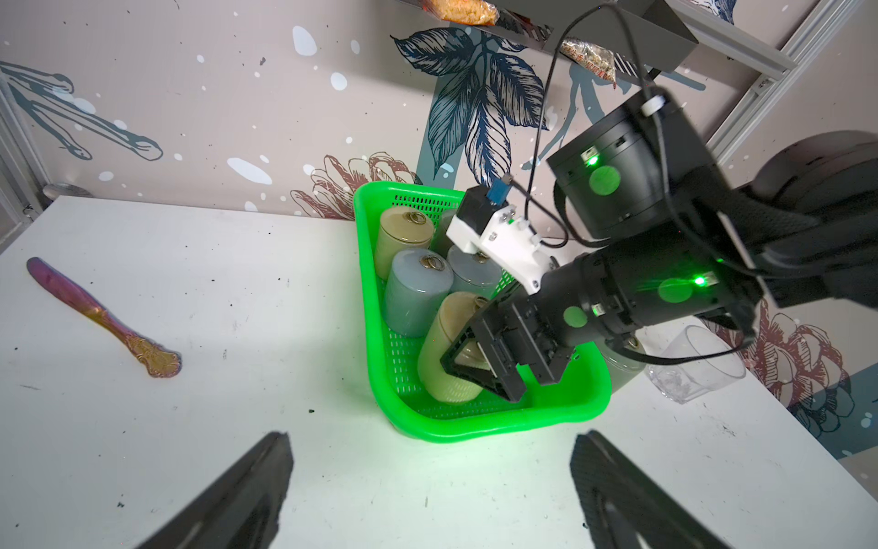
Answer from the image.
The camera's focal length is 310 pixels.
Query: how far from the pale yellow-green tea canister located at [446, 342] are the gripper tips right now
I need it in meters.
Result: 0.189
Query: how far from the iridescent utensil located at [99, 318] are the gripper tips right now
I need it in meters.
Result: 0.421
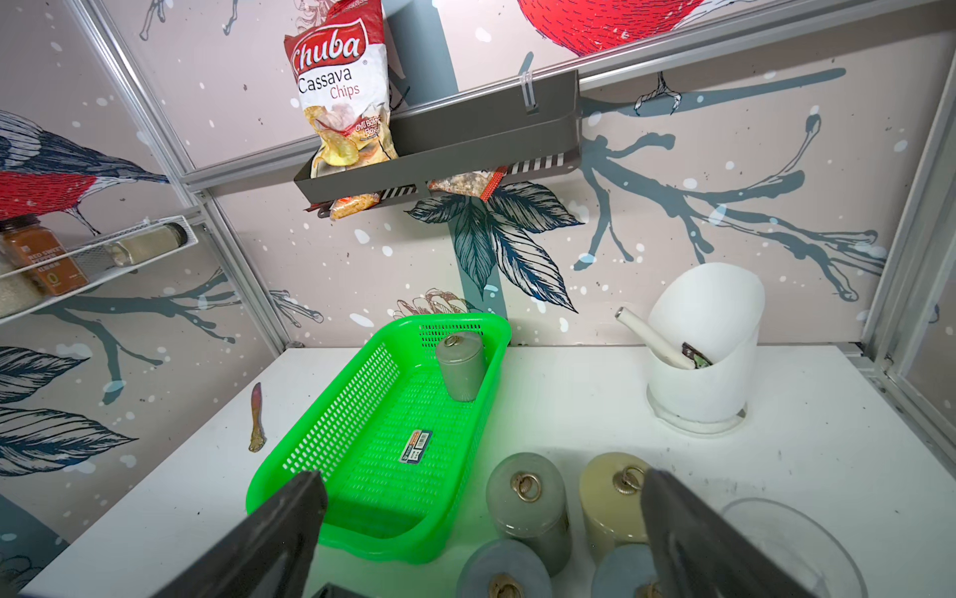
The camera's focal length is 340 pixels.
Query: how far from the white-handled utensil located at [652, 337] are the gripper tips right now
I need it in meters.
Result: 0.384
